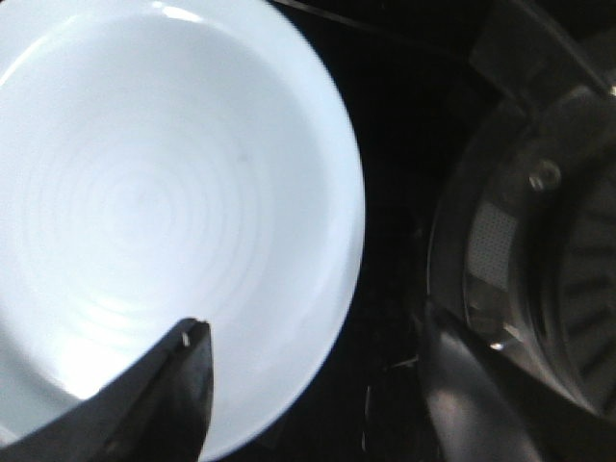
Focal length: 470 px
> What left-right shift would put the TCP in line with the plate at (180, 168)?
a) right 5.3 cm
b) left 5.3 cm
b
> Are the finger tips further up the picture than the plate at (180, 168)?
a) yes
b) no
b
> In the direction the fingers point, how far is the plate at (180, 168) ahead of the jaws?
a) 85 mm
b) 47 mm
a
